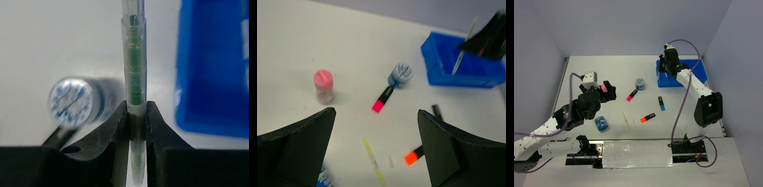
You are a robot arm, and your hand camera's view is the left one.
Q: Need depth of the white-banded pen near column 245, row 36 from the camera.
A: 285 mm
B: 562 mm
C: 1108 mm
A: A
Q: camera to point column 85, row 60 distance pls
A: 364 mm
B: 226 mm
A: A
Q: Guess how far point column 154, row 19 is from the lens.
A: 32 mm
B: 151 mm
C: 328 mm
D: 70 mm
A: C
Q: Depth to the green-cored pen near column 134, row 53, please.
A: 95 mm
B: 164 mm
A: A
Q: Which sits closer to the camera, point column 214, row 37 or point column 220, row 122, in this frame?
A: point column 220, row 122
B: point column 214, row 37
A: A
